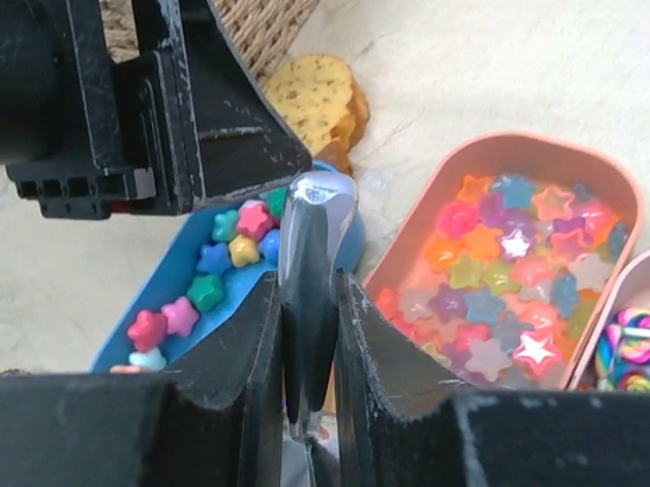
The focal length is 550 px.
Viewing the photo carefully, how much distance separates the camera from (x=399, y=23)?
438 millimetres

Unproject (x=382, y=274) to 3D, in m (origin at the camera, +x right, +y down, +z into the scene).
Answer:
(0.030, 0.016, 0.287)

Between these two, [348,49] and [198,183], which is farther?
[348,49]

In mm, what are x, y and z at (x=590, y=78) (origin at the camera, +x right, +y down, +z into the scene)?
(172, -107, 352)

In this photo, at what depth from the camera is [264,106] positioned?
212 millimetres

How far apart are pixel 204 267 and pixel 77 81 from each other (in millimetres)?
199

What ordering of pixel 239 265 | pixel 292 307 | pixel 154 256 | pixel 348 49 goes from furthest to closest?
pixel 348 49
pixel 154 256
pixel 239 265
pixel 292 307

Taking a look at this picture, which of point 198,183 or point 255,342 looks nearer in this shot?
point 255,342

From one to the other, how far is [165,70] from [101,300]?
0.27 metres

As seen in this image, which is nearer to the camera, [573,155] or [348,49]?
[573,155]

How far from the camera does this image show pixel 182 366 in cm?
8.4

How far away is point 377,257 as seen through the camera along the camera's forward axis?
33.1 cm

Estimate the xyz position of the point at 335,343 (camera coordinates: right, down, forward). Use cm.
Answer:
(0.2, 2.2, 12.1)

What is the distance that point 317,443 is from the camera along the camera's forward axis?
0.13 meters

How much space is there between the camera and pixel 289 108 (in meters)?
0.39

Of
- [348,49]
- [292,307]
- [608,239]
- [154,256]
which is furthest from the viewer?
[348,49]

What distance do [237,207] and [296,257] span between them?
258 mm

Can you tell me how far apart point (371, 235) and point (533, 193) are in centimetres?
9.7

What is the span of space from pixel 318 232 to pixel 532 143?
0.717ft

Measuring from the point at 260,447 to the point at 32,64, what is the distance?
0.445 ft

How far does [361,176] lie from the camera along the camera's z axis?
0.37 metres

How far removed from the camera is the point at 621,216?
0.905 ft

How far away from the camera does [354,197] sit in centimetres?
11.4
